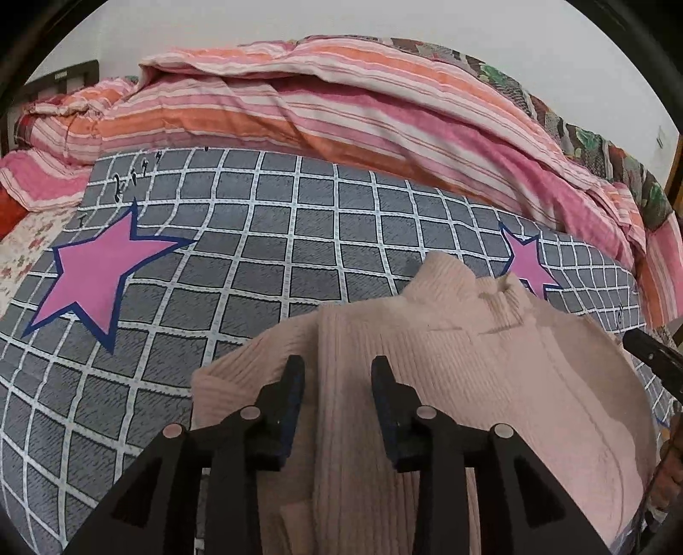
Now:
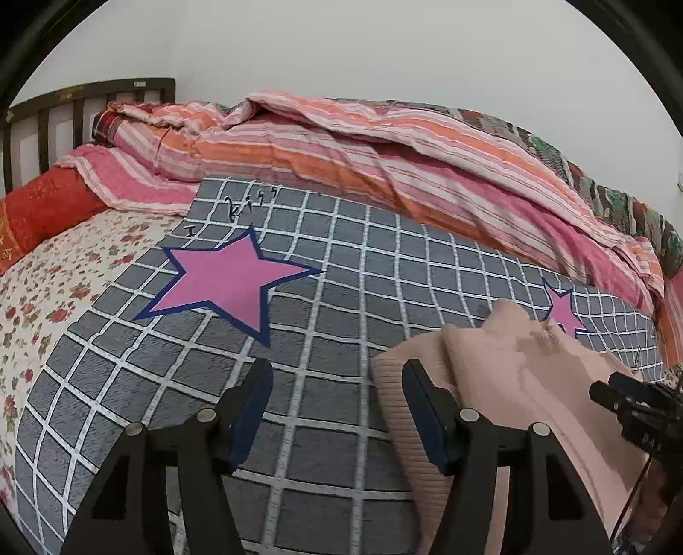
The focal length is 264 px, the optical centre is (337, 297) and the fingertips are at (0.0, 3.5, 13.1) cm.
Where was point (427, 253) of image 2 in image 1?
[335, 198]
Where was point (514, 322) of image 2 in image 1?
[452, 284]
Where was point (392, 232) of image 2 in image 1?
[288, 178]
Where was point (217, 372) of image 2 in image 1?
[66, 390]
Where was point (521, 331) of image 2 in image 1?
[462, 295]
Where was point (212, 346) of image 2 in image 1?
[68, 358]
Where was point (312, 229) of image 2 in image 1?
[193, 190]
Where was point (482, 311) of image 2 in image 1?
[411, 268]
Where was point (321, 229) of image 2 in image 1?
[204, 189]
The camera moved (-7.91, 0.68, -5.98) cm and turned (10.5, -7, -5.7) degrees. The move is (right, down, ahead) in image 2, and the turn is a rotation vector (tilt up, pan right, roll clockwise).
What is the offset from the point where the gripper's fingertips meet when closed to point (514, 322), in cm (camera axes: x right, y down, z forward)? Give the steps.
Same point in image 1: (452, 284)
Lens distortion: too large to triangulate
Depth: about 23.2 cm
Right of the camera: about 18.7 cm
Down from the camera: about 2.7 cm
Offset = (right, down, depth) - fingertips = (18.7, 2.7, 23.2) - (0.0, 3.5, 13.1) = (18.7, -0.8, 10.1) cm
Between the fingers? no
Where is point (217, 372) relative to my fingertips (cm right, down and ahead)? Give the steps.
Same point in image 1: (66, 390)
Lens distortion: too large to triangulate
Depth: about 15.5 cm
Right of the camera: about -7.9 cm
Down from the camera: about 4.9 cm
Offset = (right, down, depth) - fingertips = (-7.9, 4.9, 15.5) - (0.0, 3.5, 13.1) = (-7.9, 1.4, 2.4) cm
Between the fingers? no
